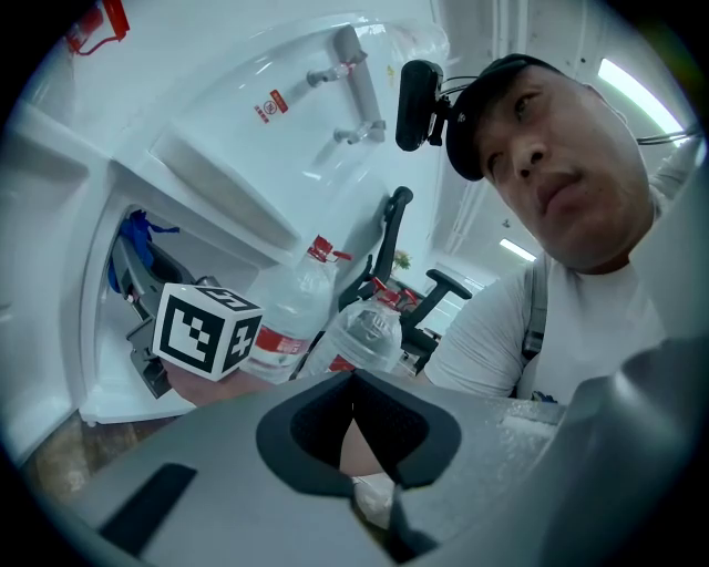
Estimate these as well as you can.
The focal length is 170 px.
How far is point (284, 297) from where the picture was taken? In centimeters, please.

37.6 centimeters

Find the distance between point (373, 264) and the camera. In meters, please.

1.252 meters

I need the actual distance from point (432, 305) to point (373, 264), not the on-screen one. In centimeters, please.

63.6 centimeters

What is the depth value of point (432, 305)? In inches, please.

27.4 inches

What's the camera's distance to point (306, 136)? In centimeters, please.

20.2 centimeters

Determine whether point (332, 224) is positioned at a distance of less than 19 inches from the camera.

No

